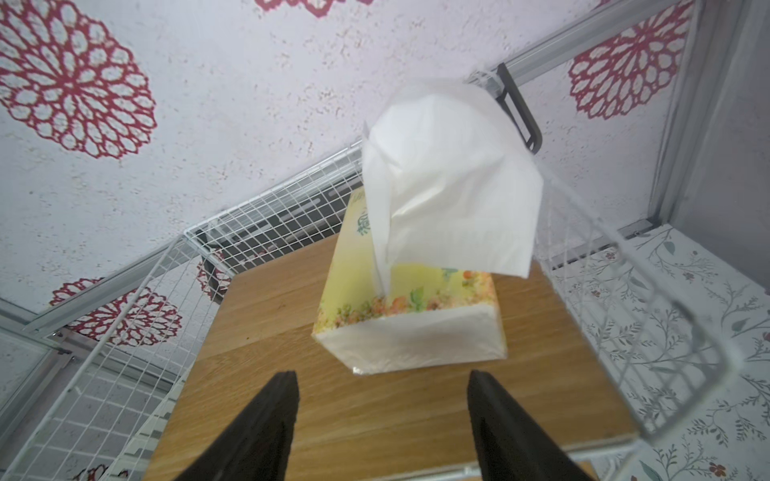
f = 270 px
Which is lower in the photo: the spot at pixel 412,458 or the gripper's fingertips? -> the spot at pixel 412,458
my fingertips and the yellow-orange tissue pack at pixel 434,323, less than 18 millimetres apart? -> no
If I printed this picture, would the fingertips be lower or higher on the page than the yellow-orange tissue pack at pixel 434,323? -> lower
